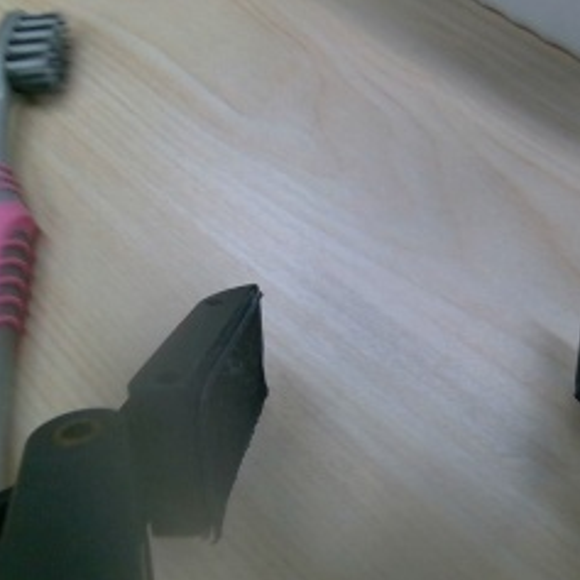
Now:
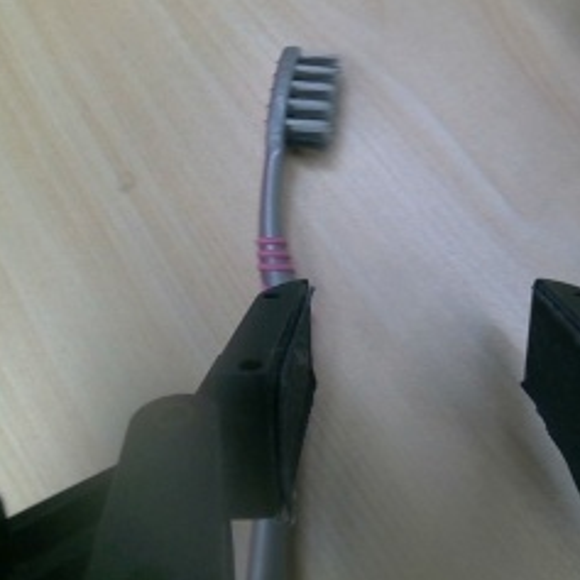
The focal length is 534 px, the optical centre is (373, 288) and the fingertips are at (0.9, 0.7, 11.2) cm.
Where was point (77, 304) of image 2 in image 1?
out of view
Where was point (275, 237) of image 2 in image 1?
out of view
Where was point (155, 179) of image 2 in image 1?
out of view
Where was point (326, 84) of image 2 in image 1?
[47, 32]
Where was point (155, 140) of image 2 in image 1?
out of view
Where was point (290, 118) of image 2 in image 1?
[9, 62]
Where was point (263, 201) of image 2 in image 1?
out of view
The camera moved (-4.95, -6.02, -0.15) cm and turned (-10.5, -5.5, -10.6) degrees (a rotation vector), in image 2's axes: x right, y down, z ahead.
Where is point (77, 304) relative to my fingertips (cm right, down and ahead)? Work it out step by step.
Match in image 1: out of view, so can't triangulate
Depth by eye ≈ 14.7 cm
Right of the camera = (x - centre x) · depth / focal length = (77 - 373) · 14.7 / 534 = -8.1 cm
Down from the camera = (y - centre y) · depth / focal length = (304 - 288) · 14.7 / 534 = 0.4 cm
Offset = (right, down, depth) - fingertips = (-8.1, 0.4, 14.7) - (0.9, 0.7, 11.2) = (-9.0, -0.3, 3.5) cm
Between the fingers? no
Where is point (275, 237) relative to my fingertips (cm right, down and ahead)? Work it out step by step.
Match in image 1: out of view, so can't triangulate
Depth by eye ≈ 13.7 cm
Right of the camera = (x - centre x) · depth / focal length = (275 - 373) · 13.7 / 534 = -2.5 cm
Down from the camera = (y - centre y) · depth / focal length = (237 - 288) · 13.7 / 534 = -1.3 cm
Offset = (right, down, depth) - fingertips = (-2.5, -1.3, 13.7) - (0.9, 0.7, 11.2) = (-3.4, -2.0, 2.5) cm
Between the fingers? no
